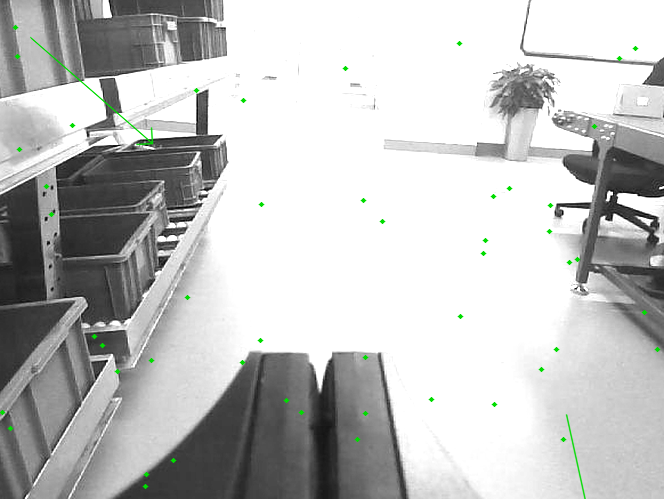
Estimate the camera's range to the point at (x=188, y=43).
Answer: 2.08 m
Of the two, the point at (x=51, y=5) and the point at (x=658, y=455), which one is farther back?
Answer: the point at (x=658, y=455)
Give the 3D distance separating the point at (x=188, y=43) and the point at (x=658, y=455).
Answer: 2.03 m
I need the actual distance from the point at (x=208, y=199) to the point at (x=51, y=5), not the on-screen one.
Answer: 1.52 m
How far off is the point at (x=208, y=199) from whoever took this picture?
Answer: 2.30 m
